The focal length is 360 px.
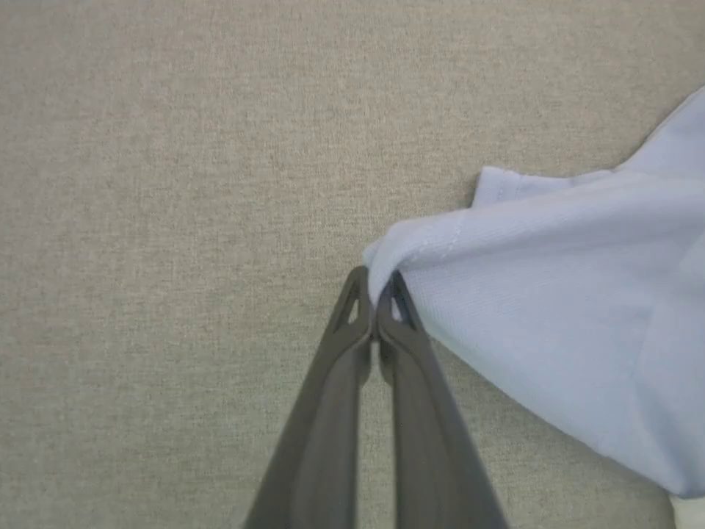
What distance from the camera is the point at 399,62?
0.189 meters

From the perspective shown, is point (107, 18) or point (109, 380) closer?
point (109, 380)

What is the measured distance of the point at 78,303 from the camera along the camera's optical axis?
162 millimetres

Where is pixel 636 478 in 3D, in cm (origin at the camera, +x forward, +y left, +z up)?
(16.1, -13.3, -10.1)

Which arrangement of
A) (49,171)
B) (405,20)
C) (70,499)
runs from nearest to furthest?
(70,499), (49,171), (405,20)

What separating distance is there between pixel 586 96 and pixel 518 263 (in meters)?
0.112

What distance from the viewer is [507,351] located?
0.488 feet

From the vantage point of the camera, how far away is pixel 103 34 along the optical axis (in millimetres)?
195

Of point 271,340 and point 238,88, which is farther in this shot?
point 238,88

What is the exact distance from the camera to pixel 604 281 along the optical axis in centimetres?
16.8

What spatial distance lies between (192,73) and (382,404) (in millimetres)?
193

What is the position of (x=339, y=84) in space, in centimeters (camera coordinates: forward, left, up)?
(18.5, 0.7, 9.5)

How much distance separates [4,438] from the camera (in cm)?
15.2

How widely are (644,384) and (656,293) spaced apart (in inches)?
1.78

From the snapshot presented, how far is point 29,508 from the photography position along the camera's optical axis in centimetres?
14.9

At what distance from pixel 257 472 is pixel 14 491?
4.15 inches

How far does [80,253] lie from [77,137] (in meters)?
0.062

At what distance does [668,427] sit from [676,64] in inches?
8.04

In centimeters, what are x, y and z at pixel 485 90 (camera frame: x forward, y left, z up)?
(18.6, -7.2, 9.4)

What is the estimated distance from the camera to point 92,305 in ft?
0.531

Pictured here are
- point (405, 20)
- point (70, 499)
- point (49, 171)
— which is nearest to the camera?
point (70, 499)

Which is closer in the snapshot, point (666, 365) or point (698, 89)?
point (666, 365)

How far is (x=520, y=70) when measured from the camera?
0.621 ft
